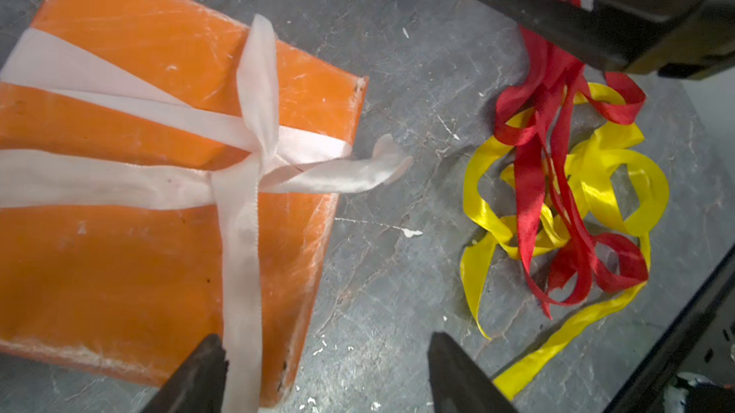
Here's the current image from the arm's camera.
> Teleop check — nudging the hand 13 centimetres forward, would it still be short of the red ribbon at pixel [554, 81]? Reply YES or NO.
YES.
> to point at the small orange paper-wrapped box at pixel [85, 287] how must the gripper move in left right and up down
[cm] Roughly is fine.
8 centimetres left; 0 centimetres up.
> For this frame, decide whether the end effector is aligned with the white ribbon at pixel [293, 161] to within 1 centimetre. Reply YES or NO.
NO.
> what depth is the yellow ribbon at pixel [594, 159] at
[cm] Roughly is fine.
29 centimetres.
